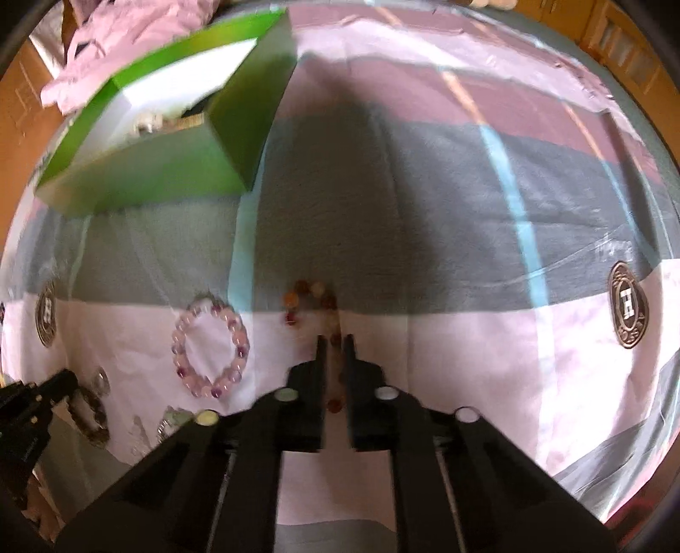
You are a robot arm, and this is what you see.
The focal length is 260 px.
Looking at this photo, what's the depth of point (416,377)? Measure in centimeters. 12.9 cm from the camera.
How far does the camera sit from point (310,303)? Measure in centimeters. Its depth is about 14.4 cm.
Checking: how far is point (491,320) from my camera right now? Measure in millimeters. Close to 134 mm.
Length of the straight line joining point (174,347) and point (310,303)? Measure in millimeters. That's roughly 94 mm.
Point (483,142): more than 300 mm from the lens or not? no
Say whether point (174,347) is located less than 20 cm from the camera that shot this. yes
